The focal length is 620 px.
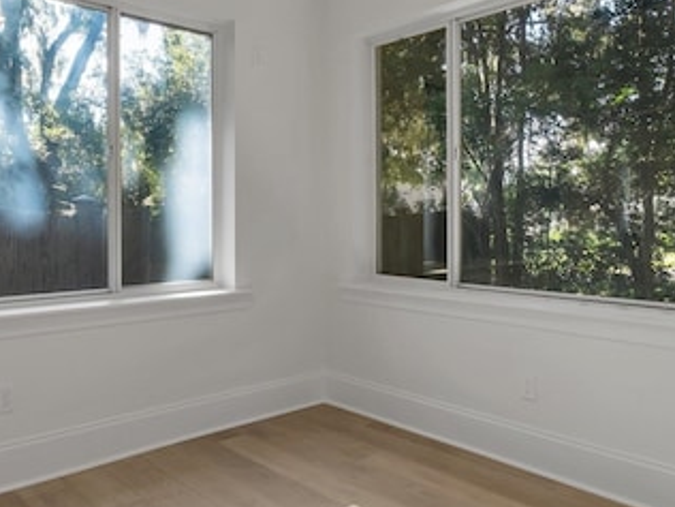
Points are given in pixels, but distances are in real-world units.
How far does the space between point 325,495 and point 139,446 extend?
105 cm

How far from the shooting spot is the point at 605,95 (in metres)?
2.79

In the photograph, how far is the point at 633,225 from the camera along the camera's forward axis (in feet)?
9.02

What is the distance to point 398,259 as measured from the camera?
382 cm

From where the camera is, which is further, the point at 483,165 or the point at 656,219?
the point at 483,165

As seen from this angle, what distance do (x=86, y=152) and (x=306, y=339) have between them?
5.65 feet

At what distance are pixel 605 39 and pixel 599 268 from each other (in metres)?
1.03

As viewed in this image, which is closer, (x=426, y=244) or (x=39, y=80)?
(x=39, y=80)

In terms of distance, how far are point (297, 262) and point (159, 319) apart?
0.97 m

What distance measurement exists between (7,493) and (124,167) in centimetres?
160

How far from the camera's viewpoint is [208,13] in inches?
132

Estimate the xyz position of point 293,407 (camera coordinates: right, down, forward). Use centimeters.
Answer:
(-27, 93, 386)

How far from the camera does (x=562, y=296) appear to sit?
119 inches

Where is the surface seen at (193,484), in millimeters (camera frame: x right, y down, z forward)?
(-646, 1018, 2807)

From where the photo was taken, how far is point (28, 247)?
2.91 m

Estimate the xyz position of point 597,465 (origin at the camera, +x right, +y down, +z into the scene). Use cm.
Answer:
(112, 91, 277)

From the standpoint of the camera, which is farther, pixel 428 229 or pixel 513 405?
pixel 428 229

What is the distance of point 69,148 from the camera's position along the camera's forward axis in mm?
3003

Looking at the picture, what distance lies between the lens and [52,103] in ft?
9.61

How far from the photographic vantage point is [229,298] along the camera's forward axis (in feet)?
11.6

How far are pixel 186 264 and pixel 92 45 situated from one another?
127 cm
